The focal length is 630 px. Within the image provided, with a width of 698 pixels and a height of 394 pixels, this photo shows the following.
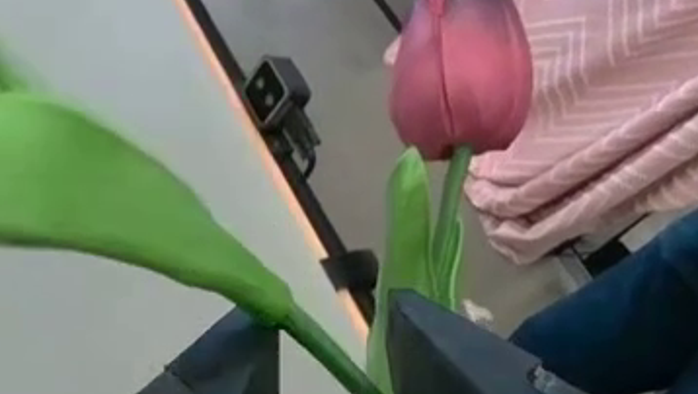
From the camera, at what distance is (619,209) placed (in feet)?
6.391

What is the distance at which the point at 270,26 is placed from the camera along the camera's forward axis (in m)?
2.192

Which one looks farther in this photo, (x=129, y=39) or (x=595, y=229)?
(x=595, y=229)

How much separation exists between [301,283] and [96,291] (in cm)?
14.4

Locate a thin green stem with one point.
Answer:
(336, 371)

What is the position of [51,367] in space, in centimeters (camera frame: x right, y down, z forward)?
(-15.8, 9.1, 31.8)

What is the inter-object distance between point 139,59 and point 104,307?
0.228 meters

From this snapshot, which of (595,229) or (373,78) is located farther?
(373,78)

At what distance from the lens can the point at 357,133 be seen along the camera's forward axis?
2073 mm

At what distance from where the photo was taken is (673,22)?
1767 mm

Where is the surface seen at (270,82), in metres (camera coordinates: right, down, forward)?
(-0.064, -0.091, 0.507)

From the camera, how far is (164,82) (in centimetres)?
49.8

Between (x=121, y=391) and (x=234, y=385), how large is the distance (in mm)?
297

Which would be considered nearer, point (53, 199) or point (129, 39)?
point (53, 199)

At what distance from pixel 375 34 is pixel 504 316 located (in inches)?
48.16

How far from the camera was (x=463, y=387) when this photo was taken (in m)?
0.076

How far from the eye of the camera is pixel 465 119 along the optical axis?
136 millimetres

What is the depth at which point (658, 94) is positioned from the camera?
183.4cm
